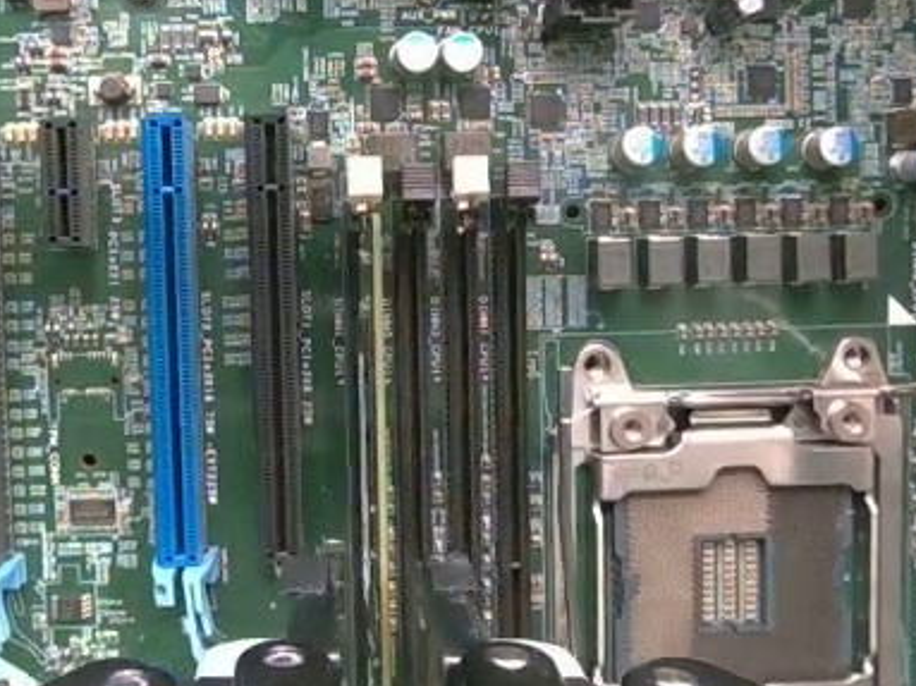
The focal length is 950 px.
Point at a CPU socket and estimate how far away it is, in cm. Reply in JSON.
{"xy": [742, 539], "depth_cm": 20.1}
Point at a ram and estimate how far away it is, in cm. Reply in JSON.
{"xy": [379, 419], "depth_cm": 19.5}
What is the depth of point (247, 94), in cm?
19.7
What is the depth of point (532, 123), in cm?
19.8
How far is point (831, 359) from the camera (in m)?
0.202
